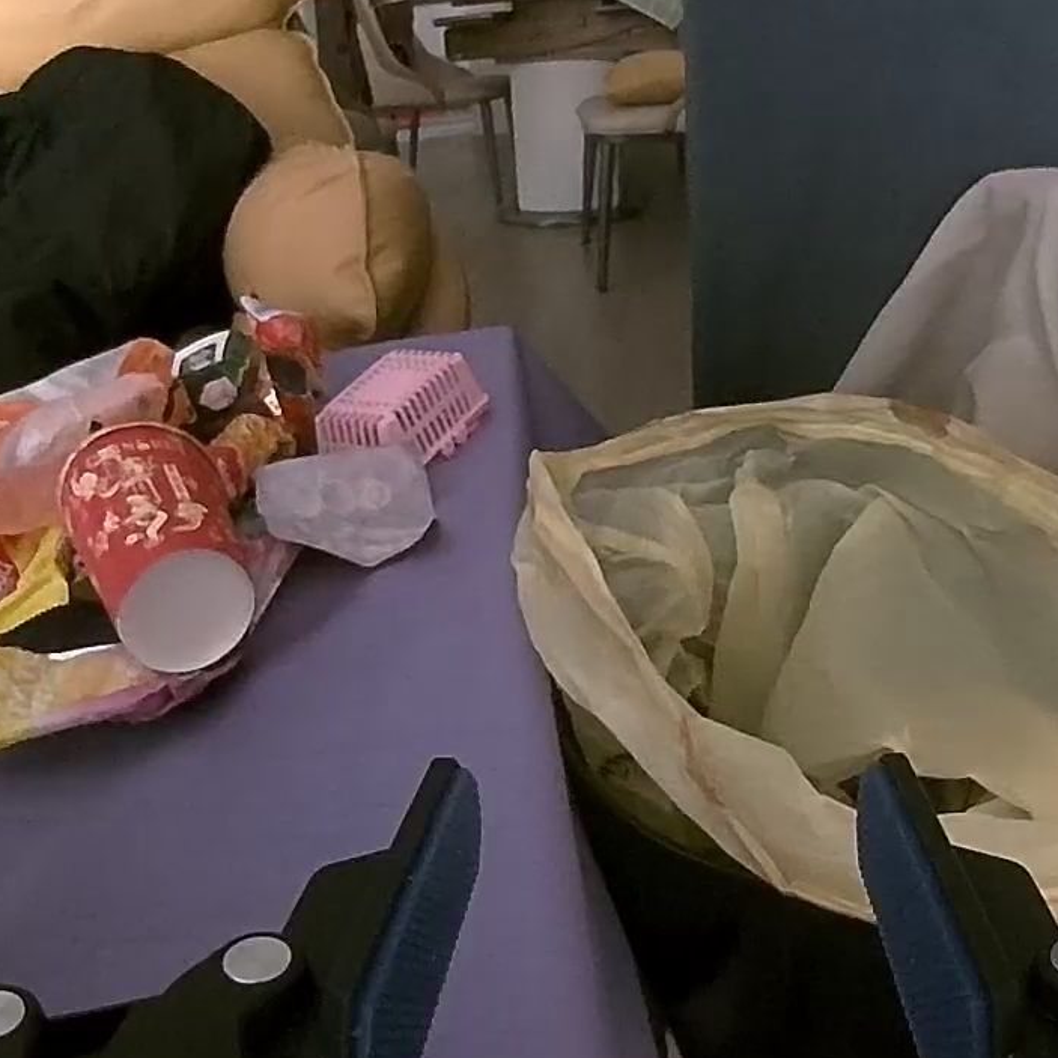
<question>If the image were mistakenly rotated a full 360 degrees, which side of centre would the pink snack package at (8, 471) land on, right or left?</question>
<answer>left</answer>
<question>To slide the pink snack package to the nearest side edge of the photo, which way should it move, left or right?</question>
<answer>left</answer>
<question>Suppose the yellowish plastic trash bag at (760, 601) gets nudged to the left in the picture; would it end up more centred?</question>
<answer>yes</answer>
